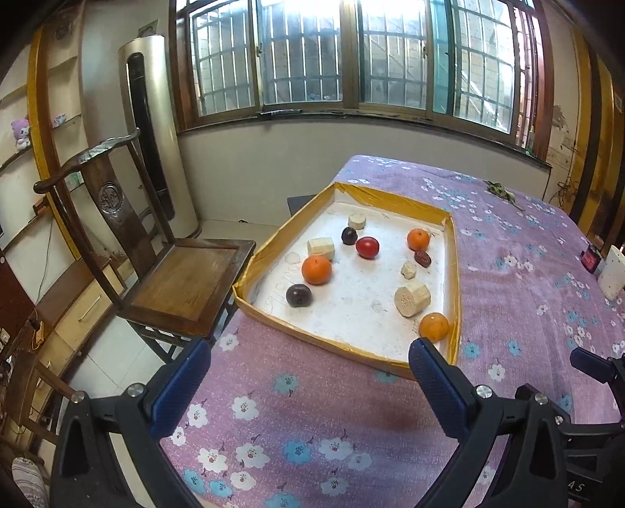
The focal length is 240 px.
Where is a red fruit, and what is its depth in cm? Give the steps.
Pixel: (367, 246)
Edge pixels: (355, 248), (379, 248)
Size in pixels = 379 − 355 = 24 px
True size ≈ 3.3 cm
Distance from the camera = focal length × true size ÷ size in pixels = 240 × 3.3 ÷ 24 = 33.0 cm
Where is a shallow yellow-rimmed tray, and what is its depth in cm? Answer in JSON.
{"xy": [454, 274], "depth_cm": 25.9}
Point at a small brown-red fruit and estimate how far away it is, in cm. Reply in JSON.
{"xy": [423, 258], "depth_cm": 31.2}
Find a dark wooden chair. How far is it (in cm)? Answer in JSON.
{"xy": [184, 285], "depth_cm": 70.9}
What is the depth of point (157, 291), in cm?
68.8
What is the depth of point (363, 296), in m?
0.28
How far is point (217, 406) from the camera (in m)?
0.18
